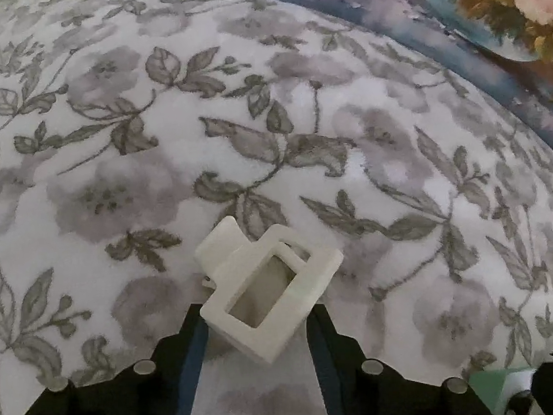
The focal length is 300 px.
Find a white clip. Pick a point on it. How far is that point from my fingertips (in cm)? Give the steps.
Where the fingertips would meet: pixel (254, 314), depth ≈ 13.1 cm
White clip: pixel (233, 261), depth ≈ 12.0 cm
Ahead = object depth - fingertip depth = 12.0 - 13.1 = -1.1 cm
Right of the fingertips ≈ -0.9 cm
Down from the fingertips ≈ -2.5 cm
Straight-line distance = √(ahead² + right² + down²) = √((-1.1)² + (-0.9)² + (-2.5)²) = 2.9 cm
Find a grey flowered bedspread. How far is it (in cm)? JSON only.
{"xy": [54, 170], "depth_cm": 14.5}
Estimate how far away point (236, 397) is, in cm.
12.1
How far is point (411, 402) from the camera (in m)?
0.063
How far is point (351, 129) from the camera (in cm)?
17.4
